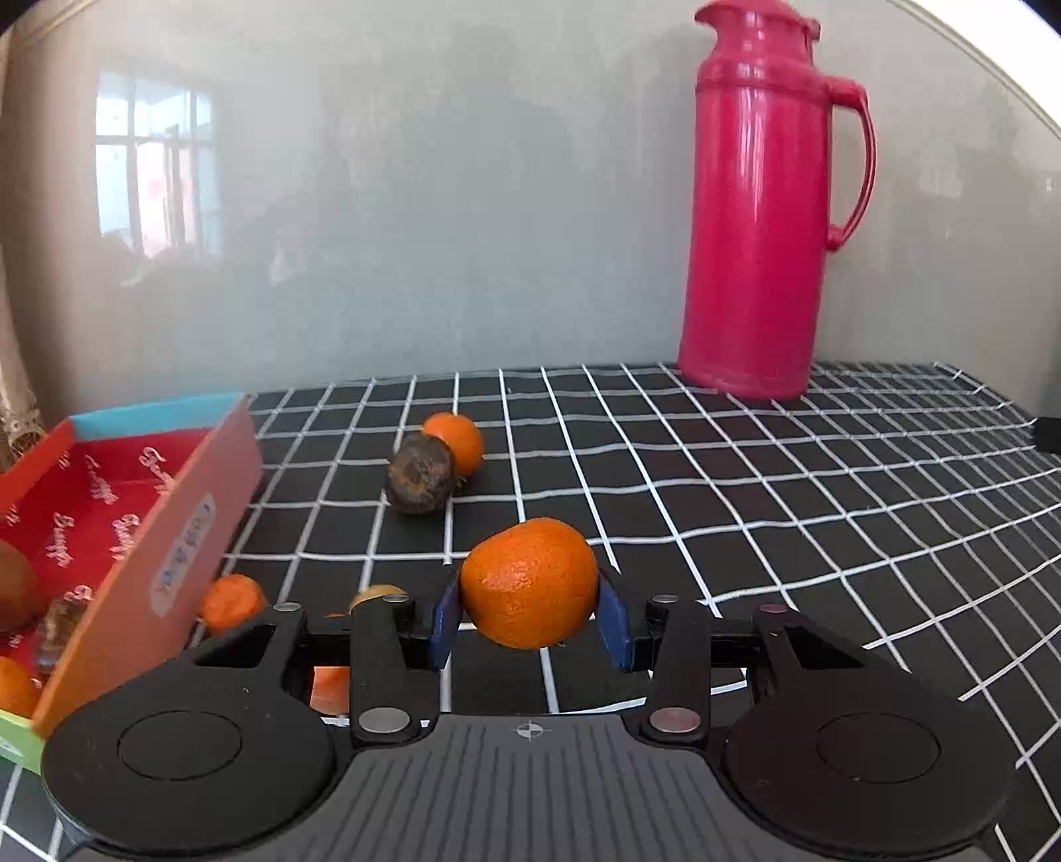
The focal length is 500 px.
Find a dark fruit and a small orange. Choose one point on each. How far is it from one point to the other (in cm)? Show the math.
Dark fruit: at (419, 473), depth ≈ 25.2 cm
Small orange: at (458, 440), depth ≈ 27.5 cm
Offset in the image plane ≈ 2.4 cm
Depth offset = 27.5 - 25.2 = 2.3 cm
Straight-line distance = sqrt(offset in the image plane^2 + depth offset^2) = sqrt(2.4^2 + 2.3^2) = 3.3 cm
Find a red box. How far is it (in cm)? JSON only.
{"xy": [142, 530], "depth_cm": 14.8}
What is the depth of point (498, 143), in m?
0.380
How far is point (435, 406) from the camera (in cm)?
38.4
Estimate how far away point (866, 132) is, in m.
0.282
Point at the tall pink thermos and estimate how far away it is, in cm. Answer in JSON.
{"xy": [762, 219], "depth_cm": 33.8}
